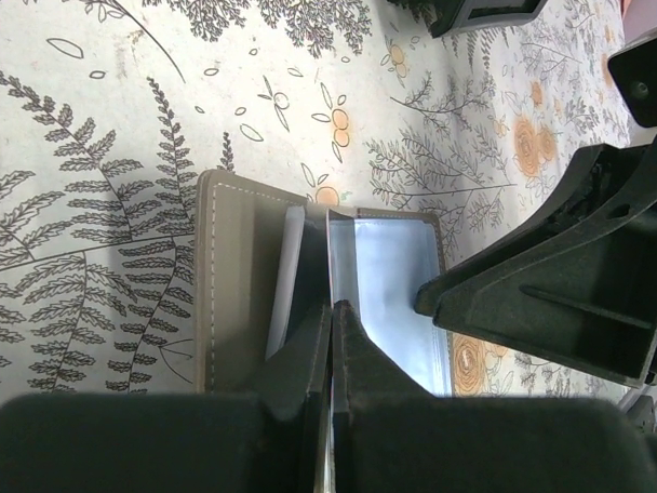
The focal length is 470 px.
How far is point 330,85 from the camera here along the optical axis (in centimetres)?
19.4

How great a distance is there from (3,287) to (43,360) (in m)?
0.02

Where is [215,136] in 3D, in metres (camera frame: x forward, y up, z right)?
(0.154, 0.036, -0.037)

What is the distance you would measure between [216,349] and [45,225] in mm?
54

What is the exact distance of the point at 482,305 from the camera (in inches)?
7.01

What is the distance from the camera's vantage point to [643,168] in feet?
0.59

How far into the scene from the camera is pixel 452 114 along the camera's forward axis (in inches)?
10.36

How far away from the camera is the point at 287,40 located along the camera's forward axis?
180mm

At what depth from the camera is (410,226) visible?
0.704 feet

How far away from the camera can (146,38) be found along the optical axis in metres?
0.14

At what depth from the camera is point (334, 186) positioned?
0.19m

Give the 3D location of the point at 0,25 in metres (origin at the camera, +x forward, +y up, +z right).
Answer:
(0.114, 0.054, -0.080)

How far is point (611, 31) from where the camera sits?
0.55 metres

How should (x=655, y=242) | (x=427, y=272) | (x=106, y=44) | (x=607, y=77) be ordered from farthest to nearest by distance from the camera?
(x=607, y=77) > (x=427, y=272) > (x=655, y=242) > (x=106, y=44)

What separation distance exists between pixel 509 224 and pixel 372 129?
140 millimetres

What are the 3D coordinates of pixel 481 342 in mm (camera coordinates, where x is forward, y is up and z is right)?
(261, -54, 87)

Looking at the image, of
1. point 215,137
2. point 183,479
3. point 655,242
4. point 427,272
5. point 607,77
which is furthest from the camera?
point 607,77

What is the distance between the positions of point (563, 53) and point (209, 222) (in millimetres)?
421

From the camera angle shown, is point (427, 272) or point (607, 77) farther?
point (607, 77)

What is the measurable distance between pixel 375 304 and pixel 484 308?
43 mm

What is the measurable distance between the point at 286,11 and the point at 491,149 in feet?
0.55

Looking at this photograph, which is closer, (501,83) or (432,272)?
(432,272)
